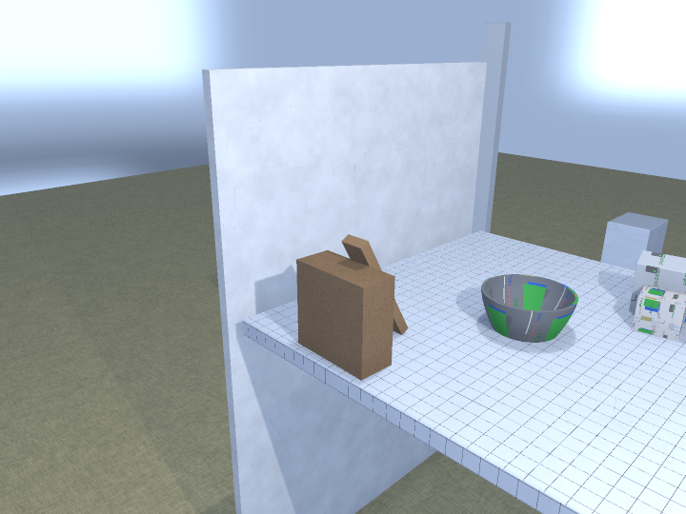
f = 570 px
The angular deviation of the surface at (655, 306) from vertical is 1°.
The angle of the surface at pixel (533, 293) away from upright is 19°.
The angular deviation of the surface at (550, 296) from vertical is 18°.
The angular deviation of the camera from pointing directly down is 69°.
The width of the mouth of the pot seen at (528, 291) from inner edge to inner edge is 14 centimetres.
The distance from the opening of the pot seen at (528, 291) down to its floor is 6 centimetres.
